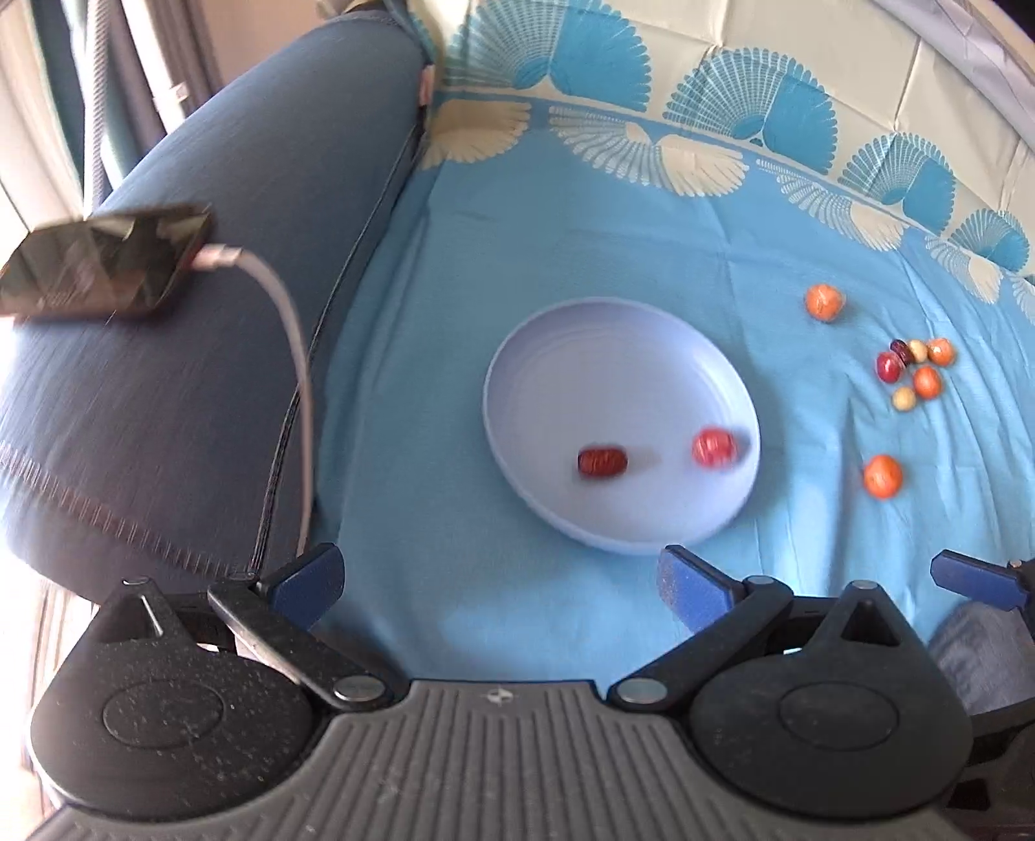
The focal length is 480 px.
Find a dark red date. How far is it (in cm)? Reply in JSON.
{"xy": [601, 462], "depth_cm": 29.5}
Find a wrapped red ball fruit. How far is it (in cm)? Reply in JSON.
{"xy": [713, 447], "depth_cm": 29.8}
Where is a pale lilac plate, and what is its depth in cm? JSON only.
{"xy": [621, 363], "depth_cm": 34.6}
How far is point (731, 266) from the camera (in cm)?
42.2
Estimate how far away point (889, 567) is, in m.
0.276
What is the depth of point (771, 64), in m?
0.410
